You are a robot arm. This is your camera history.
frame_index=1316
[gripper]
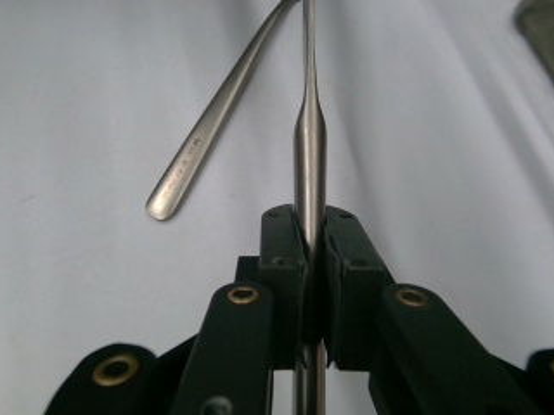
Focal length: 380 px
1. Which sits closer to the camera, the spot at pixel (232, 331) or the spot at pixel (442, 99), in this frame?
the spot at pixel (232, 331)
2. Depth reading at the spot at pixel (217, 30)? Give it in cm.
18.3 cm
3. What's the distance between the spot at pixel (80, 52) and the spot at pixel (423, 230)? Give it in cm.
17.9 cm
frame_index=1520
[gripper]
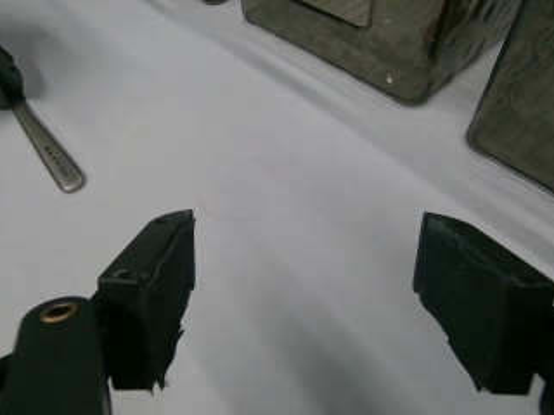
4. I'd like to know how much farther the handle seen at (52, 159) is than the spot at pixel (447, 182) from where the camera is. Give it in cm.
3.4 cm
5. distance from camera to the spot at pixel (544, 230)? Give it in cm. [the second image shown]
15.4 cm
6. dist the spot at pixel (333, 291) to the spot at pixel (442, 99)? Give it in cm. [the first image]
12.4 cm
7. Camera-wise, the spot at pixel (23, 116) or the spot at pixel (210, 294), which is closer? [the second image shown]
the spot at pixel (210, 294)
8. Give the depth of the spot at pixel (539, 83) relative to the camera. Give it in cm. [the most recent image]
14.1 cm
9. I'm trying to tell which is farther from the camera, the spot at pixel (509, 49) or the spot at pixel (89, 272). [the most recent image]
the spot at pixel (89, 272)
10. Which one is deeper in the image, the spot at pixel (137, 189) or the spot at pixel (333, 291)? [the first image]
the spot at pixel (137, 189)
